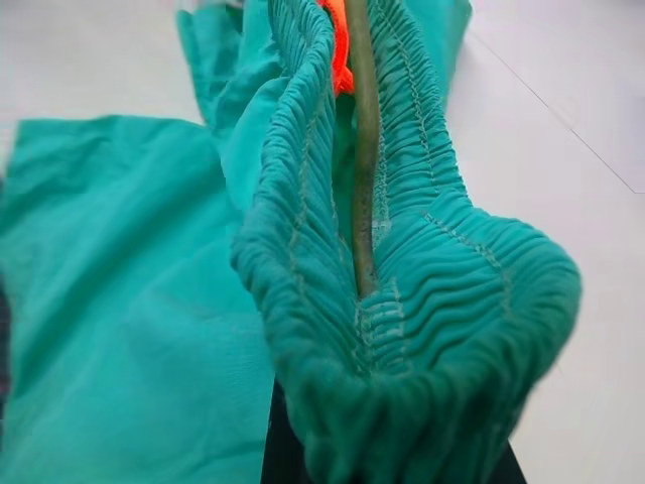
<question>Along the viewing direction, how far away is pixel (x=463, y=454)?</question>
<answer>Maybe 2.4 inches.</answer>
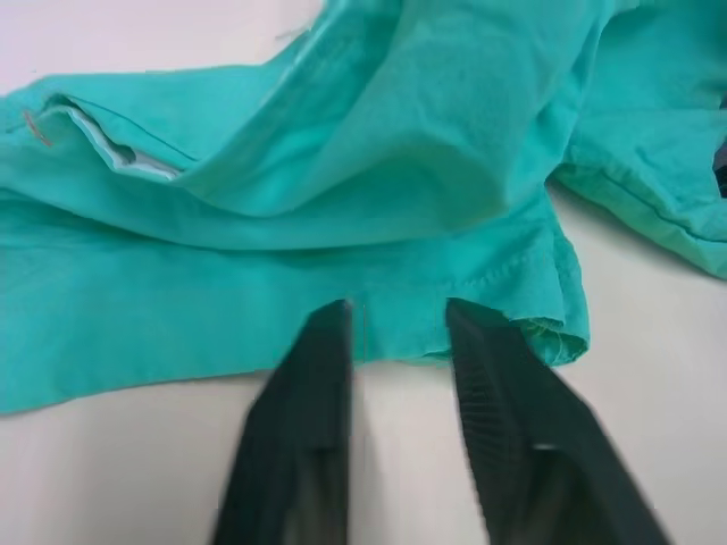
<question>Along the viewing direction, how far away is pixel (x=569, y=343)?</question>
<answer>Maybe 5.2 inches.</answer>
